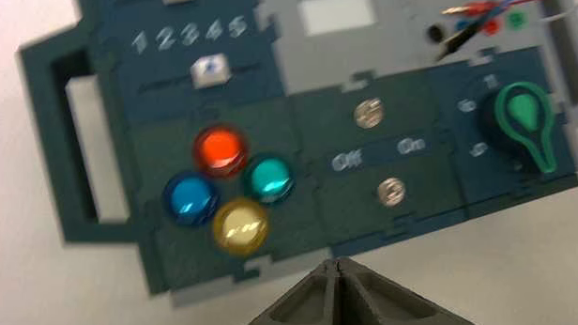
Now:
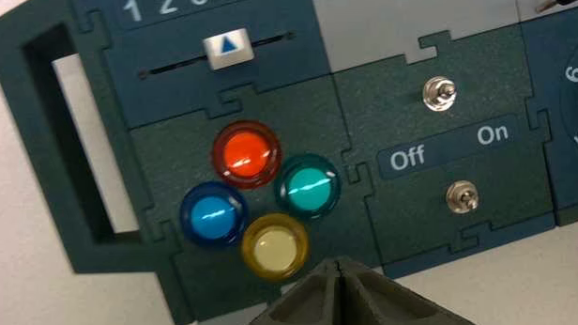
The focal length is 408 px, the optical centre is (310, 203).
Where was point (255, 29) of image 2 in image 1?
[232, 59]
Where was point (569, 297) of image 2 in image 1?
[498, 309]
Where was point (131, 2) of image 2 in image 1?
[141, 34]
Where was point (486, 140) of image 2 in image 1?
[407, 149]
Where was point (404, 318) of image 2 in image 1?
on the gripper
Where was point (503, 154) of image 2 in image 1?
[420, 160]
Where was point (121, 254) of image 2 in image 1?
[109, 227]
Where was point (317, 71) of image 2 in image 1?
[277, 93]
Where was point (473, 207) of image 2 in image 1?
[400, 200]
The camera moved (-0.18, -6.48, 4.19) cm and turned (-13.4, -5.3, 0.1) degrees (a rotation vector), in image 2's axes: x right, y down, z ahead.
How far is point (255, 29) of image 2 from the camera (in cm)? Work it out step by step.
Same point in image 1: (232, 59)
Lens distortion: small
With the camera's turn undone = (232, 59) rotated by (13.4, 5.3, -0.1) degrees = (263, -57)
Shift in y = -57 − 29 = -86 px
Pixels from centre = -57 − 203 = -260 px
Depth = (focal length × move down − pixels from centre × move ahead) / shift = (408 × (-6.48) − (-260) × 4.19) / (-86) = (-2643.84 − (-1089.4)) / (-86) = -1554.44 / (-86) = 18.1 cm
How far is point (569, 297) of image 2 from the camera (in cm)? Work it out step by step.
Same point in image 1: (498, 309)
Lens distortion: small
With the camera's turn undone = (498, 309) rotated by (13.4, 5.3, -0.1) degrees = (539, 214)
Shift in y = 214 − 297 = -83 px
Pixels from centre = 214 − 203 = 11 px
Depth = (focal length × move down − pixels from centre × move ahead) / shift = (408 × (-6.48) − 11 × 4.19) / (-83) = (-2643.84 − 46.09) / (-83) = -2689.93 / (-83) = 32.4 cm
